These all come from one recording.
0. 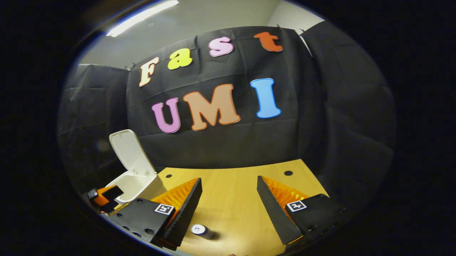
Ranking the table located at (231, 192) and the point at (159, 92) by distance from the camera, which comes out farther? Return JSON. {"result": "point at (159, 92)"}
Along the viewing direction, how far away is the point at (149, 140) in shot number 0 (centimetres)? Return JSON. {"result_cm": 92.5}
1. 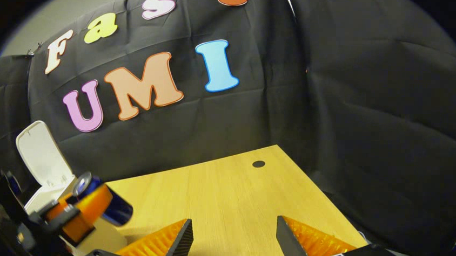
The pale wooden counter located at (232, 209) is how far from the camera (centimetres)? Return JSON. {"result_cm": 47.5}
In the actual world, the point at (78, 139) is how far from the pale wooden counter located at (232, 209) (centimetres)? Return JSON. {"result_cm": 96.1}
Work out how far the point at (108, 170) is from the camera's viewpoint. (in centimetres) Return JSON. {"result_cm": 82.1}
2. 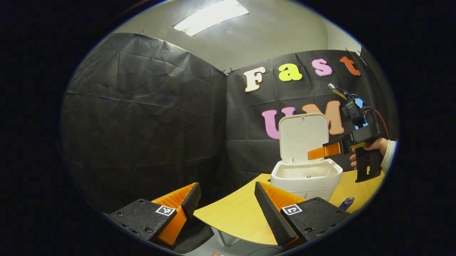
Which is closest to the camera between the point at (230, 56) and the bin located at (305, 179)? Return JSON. {"result": "bin located at (305, 179)"}
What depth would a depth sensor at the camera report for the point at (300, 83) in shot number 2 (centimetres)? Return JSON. {"result_cm": 75.1}
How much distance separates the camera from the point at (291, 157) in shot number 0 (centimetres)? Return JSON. {"result_cm": 72.1}
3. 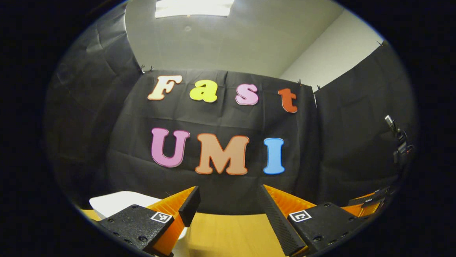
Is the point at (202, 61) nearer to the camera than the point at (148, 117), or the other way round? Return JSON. {"result": "point at (148, 117)"}
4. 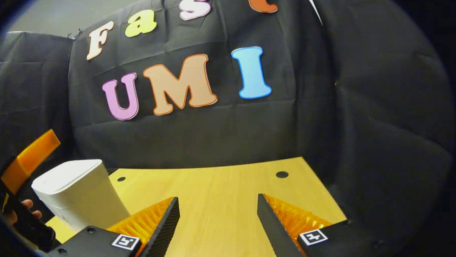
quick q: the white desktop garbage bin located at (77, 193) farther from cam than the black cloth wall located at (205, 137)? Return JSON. {"result": false}
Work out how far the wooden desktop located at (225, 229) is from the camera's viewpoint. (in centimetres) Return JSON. {"result_cm": 38.4}
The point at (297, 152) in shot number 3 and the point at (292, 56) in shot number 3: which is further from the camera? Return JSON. {"result": "point at (292, 56) in shot number 3"}
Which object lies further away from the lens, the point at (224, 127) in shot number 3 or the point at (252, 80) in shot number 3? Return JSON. {"result": "point at (252, 80) in shot number 3"}
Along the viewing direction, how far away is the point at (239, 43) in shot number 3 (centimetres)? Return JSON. {"result_cm": 140.5}
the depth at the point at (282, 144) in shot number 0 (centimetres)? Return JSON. {"result_cm": 71.7}
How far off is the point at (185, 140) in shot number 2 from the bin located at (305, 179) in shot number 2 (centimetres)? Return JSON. {"result_cm": 68.8}
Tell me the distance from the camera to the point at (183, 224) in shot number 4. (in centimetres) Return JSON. {"result_cm": 40.9}
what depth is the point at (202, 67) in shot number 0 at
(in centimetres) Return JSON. {"result_cm": 69.7}
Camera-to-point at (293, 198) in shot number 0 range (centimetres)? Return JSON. {"result_cm": 8.3}
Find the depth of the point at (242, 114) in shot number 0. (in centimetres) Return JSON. {"result_cm": 72.8}
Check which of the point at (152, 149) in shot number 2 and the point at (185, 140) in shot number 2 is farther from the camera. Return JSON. {"result": "point at (185, 140) in shot number 2"}
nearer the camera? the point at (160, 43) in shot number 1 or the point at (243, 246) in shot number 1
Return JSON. {"result": "point at (243, 246) in shot number 1"}
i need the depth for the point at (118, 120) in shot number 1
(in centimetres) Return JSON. {"result_cm": 79.1}
